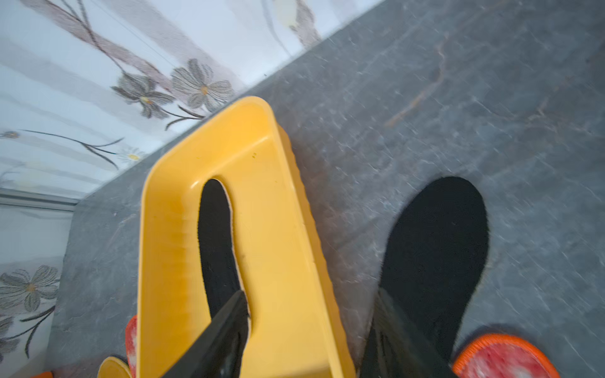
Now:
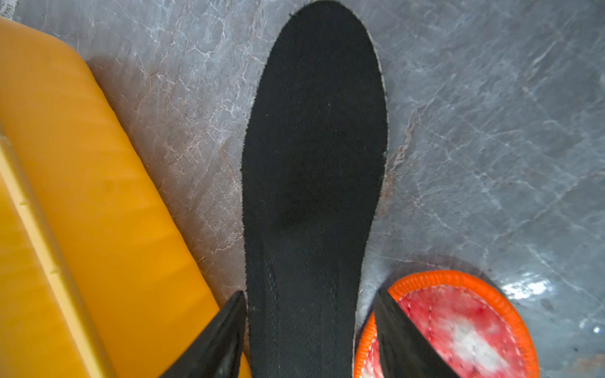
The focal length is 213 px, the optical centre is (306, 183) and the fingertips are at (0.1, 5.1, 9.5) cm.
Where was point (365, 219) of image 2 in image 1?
[466, 291]
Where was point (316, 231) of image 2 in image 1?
[432, 290]
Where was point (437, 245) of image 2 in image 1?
[509, 321]
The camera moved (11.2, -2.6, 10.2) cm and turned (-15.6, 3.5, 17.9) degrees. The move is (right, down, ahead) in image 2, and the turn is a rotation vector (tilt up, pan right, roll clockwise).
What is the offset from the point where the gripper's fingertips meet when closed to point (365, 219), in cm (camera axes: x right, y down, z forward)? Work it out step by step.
In image 1: (466, 291)
Lens distortion: small
Without the rotation = (466, 291) rotated by (15.6, -3.5, -17.9) degrees = (452, 178)
Shift in x = 452 - 365 = 87 px
Pixels from centre = 452 - 306 = 146 px
Depth = (focal length · move right - pixels from centre · move ahead) / shift = (213 · 11.2 - 146 · 10.2) / 87 = (2385.6 - 1489.2) / 87 = 896.4 / 87 = 10.3 cm
Right of the camera = (x - centre x) · depth / focal length = (365 - 306) · 10.3 / 213 = 2.9 cm
Down from the camera = (y - centre y) · depth / focal length = (219 - 183) · 10.3 / 213 = 1.7 cm
Offset = (right, down, depth) - fingertips = (2.9, 1.7, 10.3) - (0.1, 5.1, 9.5) = (2.8, -3.4, 0.8) cm
Would the fingertips close on that exact spot? no
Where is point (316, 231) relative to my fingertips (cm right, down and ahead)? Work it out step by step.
In image 1: (432, 290)
Lens distortion: small
Without the rotation = (432, 290) rotated by (15.6, -3.5, -17.9) degrees = (423, 187)
Shift in x = 423 - 316 = 107 px
Pixels from centre = 423 - 306 = 117 px
Depth = (focal length · move right - pixels from centre · move ahead) / shift = (213 · 11.2 - 117 · 10.2) / 107 = (2385.6 - 1193.4) / 107 = 1192.2 / 107 = 11.1 cm
Right of the camera = (x - centre x) · depth / focal length = (316 - 306) · 11.1 / 213 = 0.5 cm
Down from the camera = (y - centre y) · depth / focal length = (231 - 183) · 11.1 / 213 = 2.5 cm
Offset = (right, down, depth) - fingertips = (0.5, 2.5, 11.1) - (0.1, 5.1, 9.5) = (0.4, -2.6, 1.6) cm
Would the fingertips close on that exact spot? no
